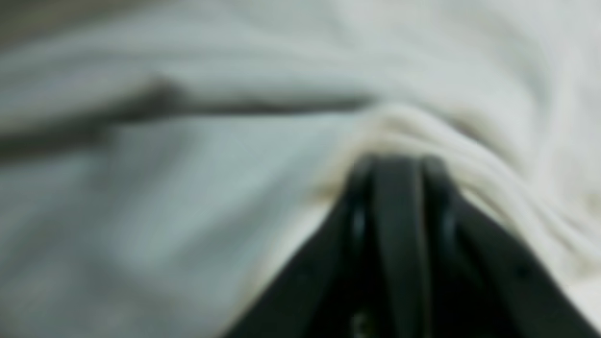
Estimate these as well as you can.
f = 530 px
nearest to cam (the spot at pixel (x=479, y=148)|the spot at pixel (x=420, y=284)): the spot at pixel (x=420, y=284)
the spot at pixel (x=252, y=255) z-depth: 6.5 in
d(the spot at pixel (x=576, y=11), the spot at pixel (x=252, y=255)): 5.7 in
